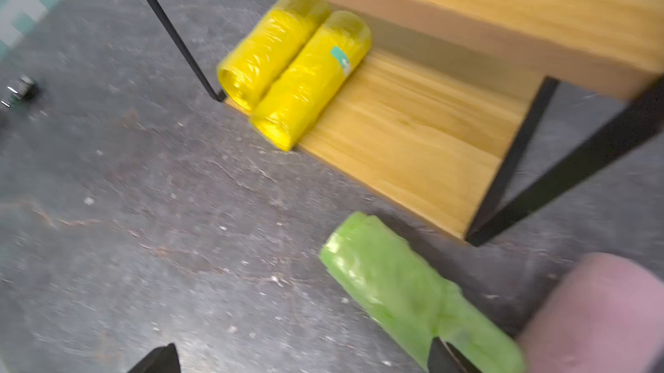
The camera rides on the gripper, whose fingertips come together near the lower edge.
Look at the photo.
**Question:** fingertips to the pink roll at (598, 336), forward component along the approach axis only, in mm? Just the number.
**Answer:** 60

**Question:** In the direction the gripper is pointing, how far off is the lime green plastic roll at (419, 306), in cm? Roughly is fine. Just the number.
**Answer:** 8

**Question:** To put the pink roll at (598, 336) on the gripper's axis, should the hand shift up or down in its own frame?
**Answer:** down

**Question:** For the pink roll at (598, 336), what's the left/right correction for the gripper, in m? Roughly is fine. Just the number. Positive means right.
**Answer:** 0.18

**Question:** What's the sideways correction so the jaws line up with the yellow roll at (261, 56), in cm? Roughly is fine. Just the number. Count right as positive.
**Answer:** -4

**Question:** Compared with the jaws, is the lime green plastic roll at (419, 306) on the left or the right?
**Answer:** right

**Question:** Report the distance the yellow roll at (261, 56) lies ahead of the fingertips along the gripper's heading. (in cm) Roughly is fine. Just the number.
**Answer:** 24

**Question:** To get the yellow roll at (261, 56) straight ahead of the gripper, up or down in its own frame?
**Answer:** up

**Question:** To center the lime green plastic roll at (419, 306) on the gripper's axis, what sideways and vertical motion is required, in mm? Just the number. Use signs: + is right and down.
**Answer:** (79, 52)

